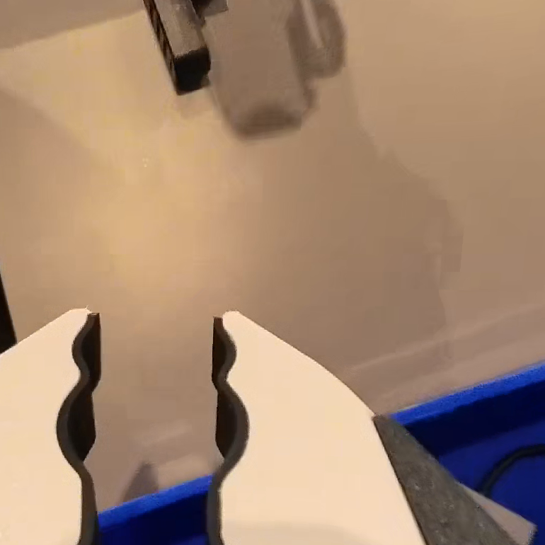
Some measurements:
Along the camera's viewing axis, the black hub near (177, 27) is 30.9 cm out.
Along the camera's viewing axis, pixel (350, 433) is 9.2 cm out.
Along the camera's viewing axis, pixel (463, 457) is 30.5 cm out.
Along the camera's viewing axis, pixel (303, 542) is 7.1 cm out.
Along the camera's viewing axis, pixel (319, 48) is 34.3 cm out.
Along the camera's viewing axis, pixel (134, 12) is 33.0 cm out.
